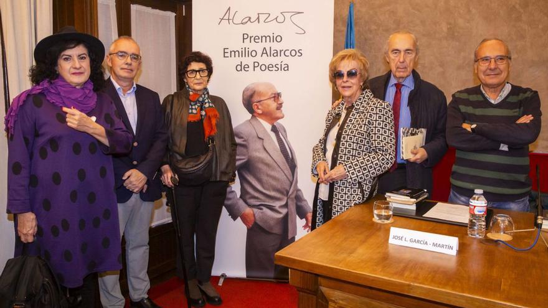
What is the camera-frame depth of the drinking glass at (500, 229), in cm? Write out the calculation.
Opposite edges: (488, 228), (514, 228)
Actual size parallel to the image plane ≈ 10.9 cm
Size in pixels = 514 − 488 = 26 px
Focal length ≈ 420 px
Distance = focal length × actual size / size in pixels = 420 × 10.9 / 26 = 176.1 cm
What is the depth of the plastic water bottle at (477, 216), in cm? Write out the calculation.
Opposite edges: (479, 189), (476, 237)
Actual size parallel to the image plane ≈ 19.9 cm
Size in pixels = √((479 − 476)² + (237 − 189)²) = 48 px
Distance = focal length × actual size / size in pixels = 420 × 19.9 / 48 = 174.1 cm
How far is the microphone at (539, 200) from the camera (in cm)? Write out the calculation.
Opposite edges: (537, 164), (540, 229)
Actual size parallel to the image plane ≈ 27.4 cm
Size in pixels = √((540 − 537)² + (229 − 164)²) = 65 px
Distance = focal length × actual size / size in pixels = 420 × 27.4 / 65 = 177.0 cm
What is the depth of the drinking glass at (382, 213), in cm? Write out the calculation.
Opposite edges: (382, 200), (382, 223)
Actual size parallel to the image plane ≈ 10.6 cm
Size in pixels = 223 − 200 = 23 px
Distance = focal length × actual size / size in pixels = 420 × 10.6 / 23 = 193.6 cm
